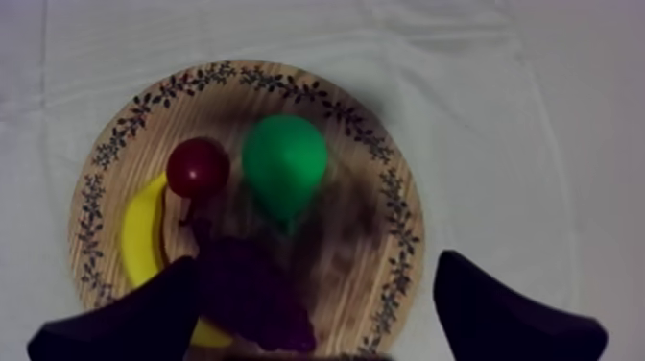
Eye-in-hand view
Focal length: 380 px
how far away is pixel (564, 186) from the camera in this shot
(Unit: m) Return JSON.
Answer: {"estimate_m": 0.372}
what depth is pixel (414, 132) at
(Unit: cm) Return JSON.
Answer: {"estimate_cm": 33.4}
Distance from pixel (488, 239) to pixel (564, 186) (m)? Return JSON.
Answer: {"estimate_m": 0.130}
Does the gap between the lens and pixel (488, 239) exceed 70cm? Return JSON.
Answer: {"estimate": false}
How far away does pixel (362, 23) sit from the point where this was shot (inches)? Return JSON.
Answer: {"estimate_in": 13.1}
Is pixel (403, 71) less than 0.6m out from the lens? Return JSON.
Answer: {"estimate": true}
